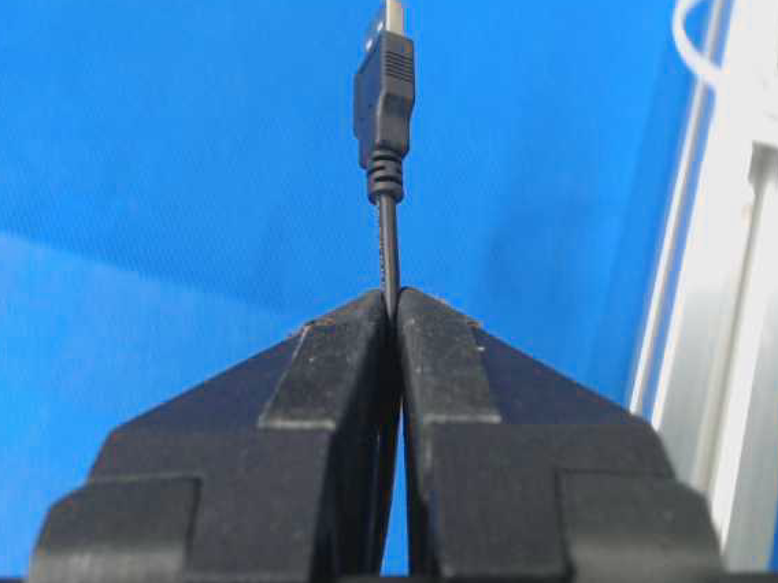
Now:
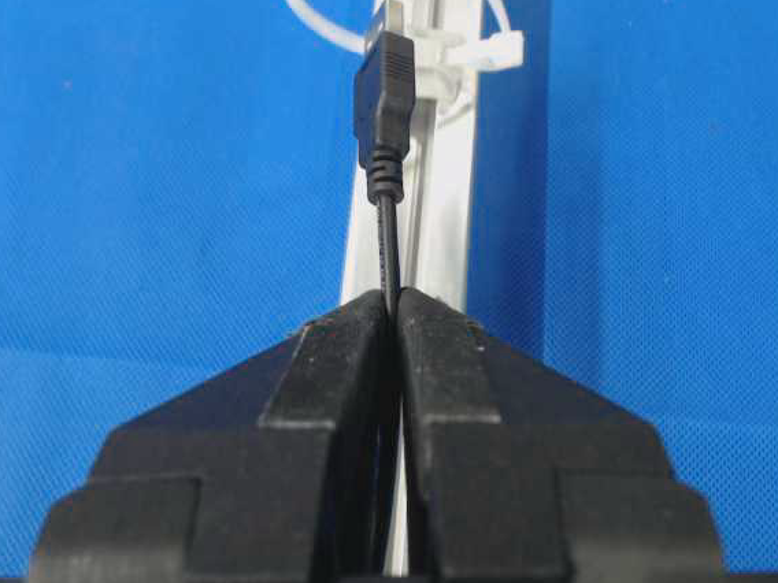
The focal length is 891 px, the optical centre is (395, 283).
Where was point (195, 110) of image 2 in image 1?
[497, 90]
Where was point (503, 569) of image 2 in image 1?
on the gripper
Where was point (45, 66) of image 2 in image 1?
[347, 18]
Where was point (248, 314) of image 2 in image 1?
[535, 317]
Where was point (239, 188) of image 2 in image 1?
[536, 181]
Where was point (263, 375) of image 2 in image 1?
on the gripper
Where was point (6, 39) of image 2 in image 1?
out of view
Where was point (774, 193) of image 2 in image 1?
out of view
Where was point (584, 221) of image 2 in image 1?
out of view
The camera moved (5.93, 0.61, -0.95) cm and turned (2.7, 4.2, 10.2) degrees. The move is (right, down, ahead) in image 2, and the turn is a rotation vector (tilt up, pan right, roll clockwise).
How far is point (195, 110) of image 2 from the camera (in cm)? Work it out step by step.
Same point in image 1: (497, 90)
Lens distortion: small
Corrected for the turn = (497, 90) rotated by (-2.7, -4.2, -10.2) degrees = (399, 125)
Disparity in x = 399 - 195 = 204 px
Pixels from centre = 399 - 395 = 4 px
Depth = (focal length × move right - pixels from centre × move ahead) / disparity = (891 × 5.93 - 4 × (-0.95)) / 204 = (5283.63 - (-3.8)) / 204 = 5287.43 / 204 = 25.9 cm
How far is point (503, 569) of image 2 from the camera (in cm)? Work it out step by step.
Same point in image 1: it moves with the camera, so can't triangulate
Depth by eye ≈ 6.5 cm
